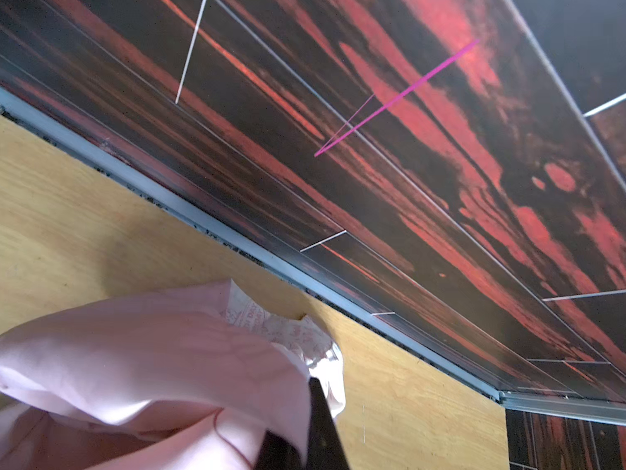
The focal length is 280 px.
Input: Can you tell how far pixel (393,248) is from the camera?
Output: about 36.2 centimeters
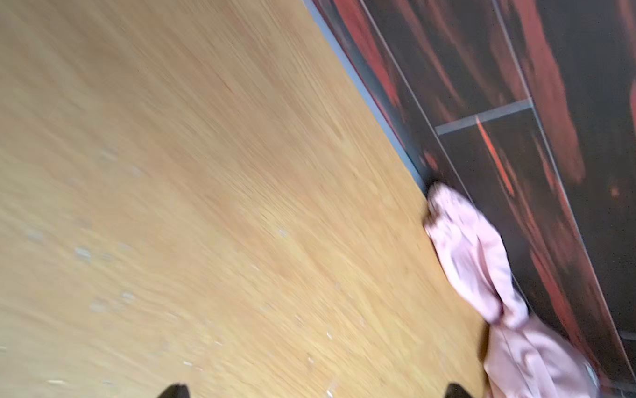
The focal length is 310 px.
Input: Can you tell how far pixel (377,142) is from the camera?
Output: about 41.1 centimeters
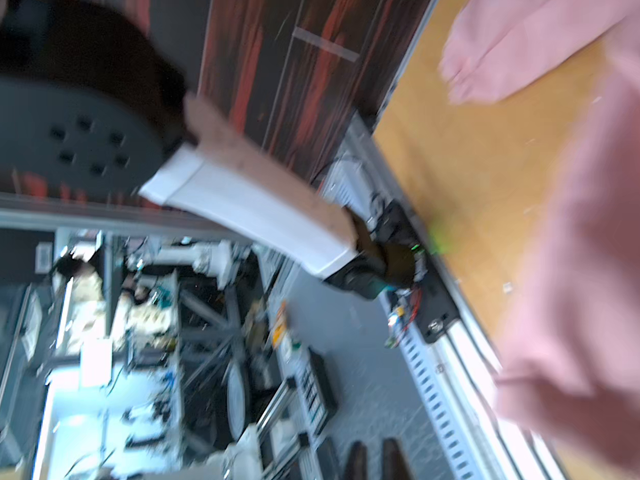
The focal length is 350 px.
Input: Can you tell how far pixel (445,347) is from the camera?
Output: about 40.4 centimeters
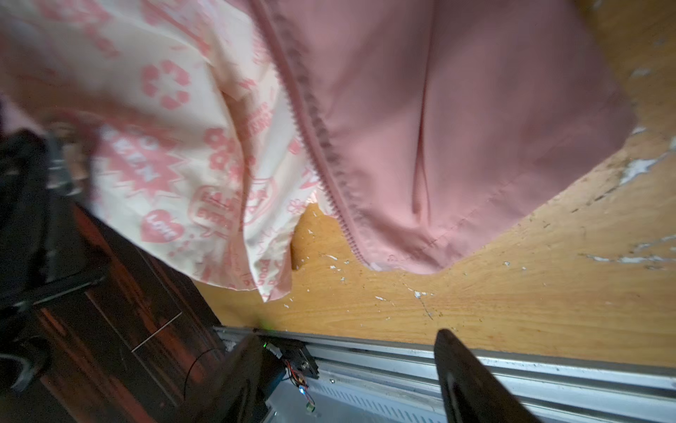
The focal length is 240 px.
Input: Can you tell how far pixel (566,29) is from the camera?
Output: about 10.4 centimeters
